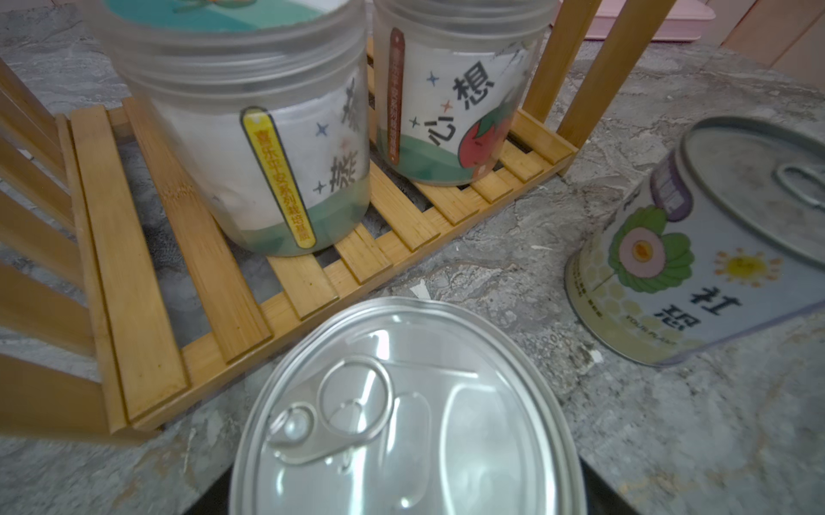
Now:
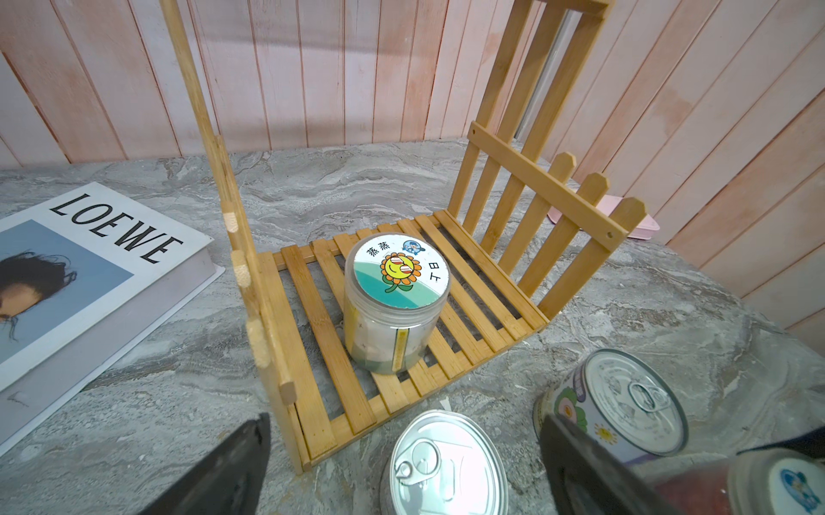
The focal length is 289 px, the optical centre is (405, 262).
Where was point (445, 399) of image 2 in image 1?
[419, 284]
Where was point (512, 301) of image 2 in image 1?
[516, 129]
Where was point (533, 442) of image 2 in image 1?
[571, 322]
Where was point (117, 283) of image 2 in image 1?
out of view
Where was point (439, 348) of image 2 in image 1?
[393, 207]
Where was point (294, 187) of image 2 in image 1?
hidden
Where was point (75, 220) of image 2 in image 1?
out of view
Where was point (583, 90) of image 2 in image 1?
out of view
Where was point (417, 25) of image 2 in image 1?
out of view
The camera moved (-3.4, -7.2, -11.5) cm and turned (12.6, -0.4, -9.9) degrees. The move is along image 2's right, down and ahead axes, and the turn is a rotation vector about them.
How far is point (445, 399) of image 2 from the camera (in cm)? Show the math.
Match in image 1: (419, 284)
Lens distortion: small, but non-square pixels can throw off triangulation
Estimated depth ≈ 26.7 cm
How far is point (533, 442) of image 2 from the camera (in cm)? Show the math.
Match in image 1: (571, 322)
Lens distortion: small, but non-square pixels can throw off triangulation
Estimated depth ≈ 25.7 cm
